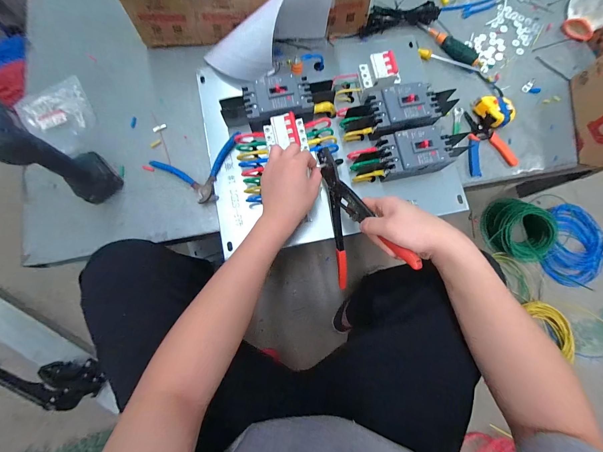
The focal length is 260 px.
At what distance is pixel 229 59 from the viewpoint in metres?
0.553

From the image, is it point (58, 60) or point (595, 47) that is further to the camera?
point (595, 47)

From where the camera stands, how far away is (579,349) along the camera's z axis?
0.961 metres

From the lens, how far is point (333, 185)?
18.23 inches

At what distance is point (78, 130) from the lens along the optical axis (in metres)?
0.522

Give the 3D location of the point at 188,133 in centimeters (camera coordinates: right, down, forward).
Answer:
(-24.0, -19.6, 54.9)

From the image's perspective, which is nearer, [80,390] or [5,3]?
[80,390]

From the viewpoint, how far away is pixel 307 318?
886 mm

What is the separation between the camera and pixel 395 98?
49.5cm

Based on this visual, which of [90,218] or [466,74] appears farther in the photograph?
[466,74]

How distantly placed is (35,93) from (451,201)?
87.8 centimetres

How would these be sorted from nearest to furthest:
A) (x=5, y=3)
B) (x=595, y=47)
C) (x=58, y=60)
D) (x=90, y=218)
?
1. (x=90, y=218)
2. (x=58, y=60)
3. (x=595, y=47)
4. (x=5, y=3)

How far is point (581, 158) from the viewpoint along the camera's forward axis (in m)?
0.578

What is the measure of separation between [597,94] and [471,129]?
26.7 centimetres

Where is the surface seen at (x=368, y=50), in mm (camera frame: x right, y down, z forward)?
(157, -411, 604)

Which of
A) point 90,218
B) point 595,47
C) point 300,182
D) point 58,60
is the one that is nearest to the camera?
point 300,182

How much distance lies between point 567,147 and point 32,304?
4.804 feet

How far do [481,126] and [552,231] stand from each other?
0.624m

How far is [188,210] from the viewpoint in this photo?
515 millimetres

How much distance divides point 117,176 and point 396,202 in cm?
52.1

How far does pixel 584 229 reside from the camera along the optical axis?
3.324 feet

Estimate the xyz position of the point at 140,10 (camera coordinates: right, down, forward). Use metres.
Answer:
(-0.316, -0.424, 0.509)

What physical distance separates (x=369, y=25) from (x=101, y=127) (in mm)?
644
